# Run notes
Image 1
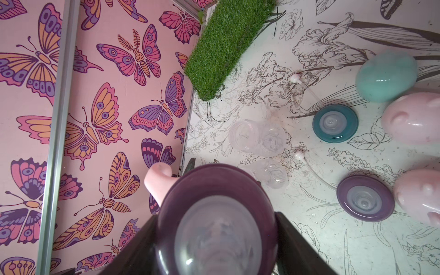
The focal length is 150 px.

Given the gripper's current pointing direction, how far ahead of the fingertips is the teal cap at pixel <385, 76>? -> 0.173 meters.
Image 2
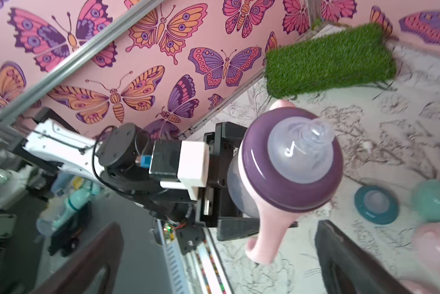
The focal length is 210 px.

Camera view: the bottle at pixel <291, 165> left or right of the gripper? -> Right.
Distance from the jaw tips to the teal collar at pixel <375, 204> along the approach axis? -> 0.216 meters.
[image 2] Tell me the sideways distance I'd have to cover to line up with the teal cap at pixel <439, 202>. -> 0.363 meters to the right.
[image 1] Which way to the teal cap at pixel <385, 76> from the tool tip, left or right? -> Right.
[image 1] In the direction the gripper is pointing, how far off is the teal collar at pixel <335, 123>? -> 0.190 meters.
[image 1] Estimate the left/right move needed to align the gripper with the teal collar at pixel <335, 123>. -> 0.208 meters to the right.
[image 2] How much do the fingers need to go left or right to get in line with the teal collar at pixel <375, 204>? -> 0.293 meters to the right.
